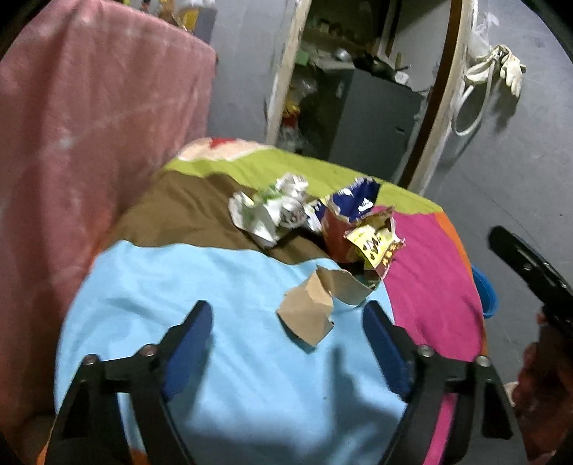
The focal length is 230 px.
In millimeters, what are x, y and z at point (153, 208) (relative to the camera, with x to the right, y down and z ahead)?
(-133, -25, 200)

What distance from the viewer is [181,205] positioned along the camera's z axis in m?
0.21

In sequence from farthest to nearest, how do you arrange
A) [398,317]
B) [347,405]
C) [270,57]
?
1. [270,57]
2. [398,317]
3. [347,405]

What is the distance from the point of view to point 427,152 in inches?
33.50

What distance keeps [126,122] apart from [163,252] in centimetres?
18.6

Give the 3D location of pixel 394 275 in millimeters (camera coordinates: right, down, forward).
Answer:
(106, 41, 202)

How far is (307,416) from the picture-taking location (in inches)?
3.82

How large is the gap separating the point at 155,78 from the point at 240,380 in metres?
0.37

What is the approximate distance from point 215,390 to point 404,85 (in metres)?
1.47

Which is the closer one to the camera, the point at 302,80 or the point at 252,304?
the point at 252,304

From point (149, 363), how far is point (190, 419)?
59 millimetres

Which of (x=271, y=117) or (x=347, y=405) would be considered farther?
(x=271, y=117)

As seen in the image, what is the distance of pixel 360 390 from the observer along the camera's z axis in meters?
0.11

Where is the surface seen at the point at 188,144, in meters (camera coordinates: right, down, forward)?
(-0.224, -0.205, 0.459)

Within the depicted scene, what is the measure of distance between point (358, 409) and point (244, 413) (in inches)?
2.65

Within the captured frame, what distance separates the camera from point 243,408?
0.10 m

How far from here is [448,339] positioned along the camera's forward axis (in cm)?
15.7

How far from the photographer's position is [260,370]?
0.381 feet

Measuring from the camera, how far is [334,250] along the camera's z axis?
0.648 ft

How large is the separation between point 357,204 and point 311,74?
5.865 feet

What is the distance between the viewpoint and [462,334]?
16.7cm

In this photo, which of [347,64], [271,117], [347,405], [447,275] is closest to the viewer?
[347,405]

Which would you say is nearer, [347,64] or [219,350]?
[219,350]
